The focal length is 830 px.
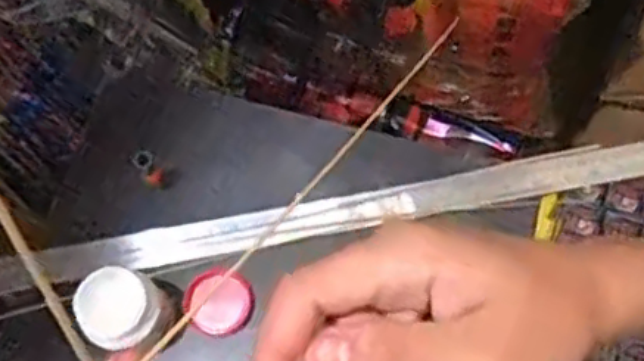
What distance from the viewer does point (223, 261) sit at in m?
0.688

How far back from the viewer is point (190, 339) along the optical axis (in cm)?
66.7

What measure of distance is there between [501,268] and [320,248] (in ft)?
1.328

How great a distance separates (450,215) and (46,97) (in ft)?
1.376

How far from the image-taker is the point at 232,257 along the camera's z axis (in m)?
0.693

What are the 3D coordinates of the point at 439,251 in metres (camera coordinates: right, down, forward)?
(0.043, 0.025, 0.296)

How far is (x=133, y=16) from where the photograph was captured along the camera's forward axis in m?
0.843

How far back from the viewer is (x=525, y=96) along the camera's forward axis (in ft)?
3.347

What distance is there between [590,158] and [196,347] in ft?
1.179

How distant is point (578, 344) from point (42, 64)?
25.78 inches

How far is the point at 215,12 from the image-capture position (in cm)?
113.1

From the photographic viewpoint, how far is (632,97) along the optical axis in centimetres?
107.9

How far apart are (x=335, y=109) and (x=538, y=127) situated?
27.2 cm

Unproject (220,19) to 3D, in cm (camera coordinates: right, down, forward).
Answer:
(-13.9, -22.2, 114.5)

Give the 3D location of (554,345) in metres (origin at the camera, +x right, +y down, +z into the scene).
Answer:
(0.084, 0.059, 0.296)

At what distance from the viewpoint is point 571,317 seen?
302 millimetres

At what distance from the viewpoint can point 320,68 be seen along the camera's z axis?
3.646 ft
